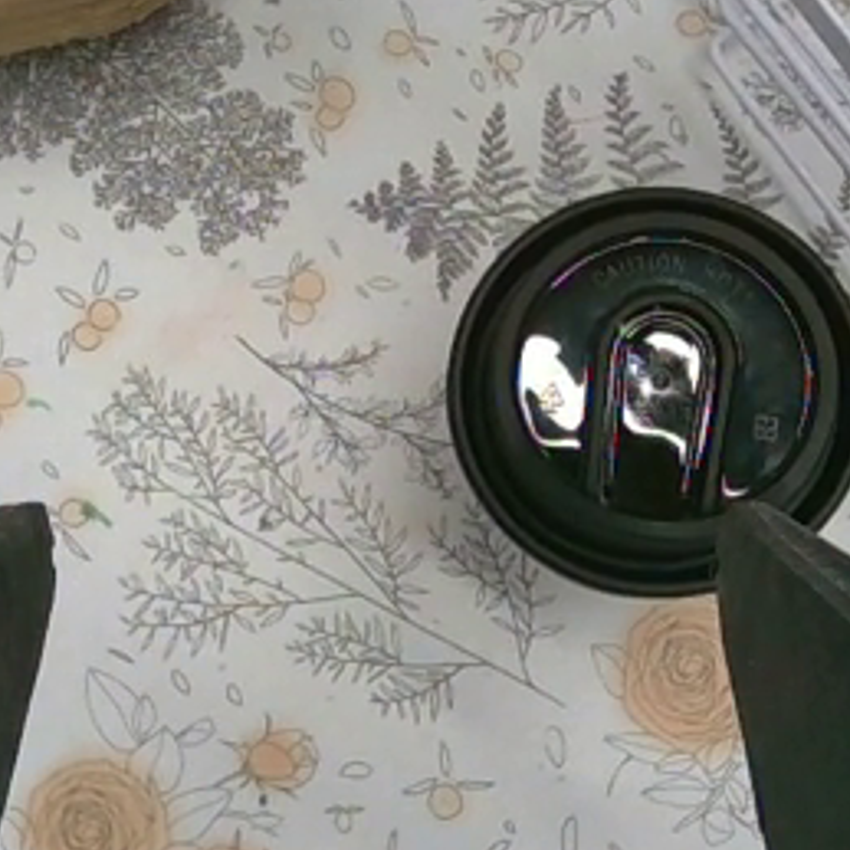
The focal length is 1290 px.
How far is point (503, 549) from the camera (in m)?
0.363
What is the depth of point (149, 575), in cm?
36.7
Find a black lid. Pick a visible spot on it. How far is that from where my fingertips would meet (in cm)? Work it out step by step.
Where the fingertips would meet: pixel (379, 535), depth: about 14.9 cm
Black lid: pixel (658, 362), depth: about 26.5 cm
Forward = object depth - fingertip depth = 26.5 - 14.9 = 11.6 cm
Right of the fingertips: about 5.6 cm
Down from the fingertips: about -2.0 cm
Total distance = sqrt(forward^2 + right^2 + down^2) = sqrt(11.6^2 + 5.6^2 + (-2.0)^2) = 13.0 cm
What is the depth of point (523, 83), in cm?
38.6
